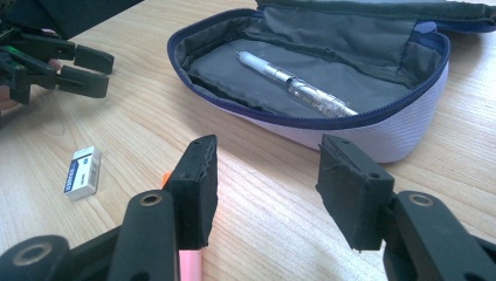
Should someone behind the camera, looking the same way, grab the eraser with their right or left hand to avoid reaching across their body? left
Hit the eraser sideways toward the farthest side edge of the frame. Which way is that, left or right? right
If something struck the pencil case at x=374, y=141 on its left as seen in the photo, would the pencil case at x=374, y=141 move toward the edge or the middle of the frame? the edge
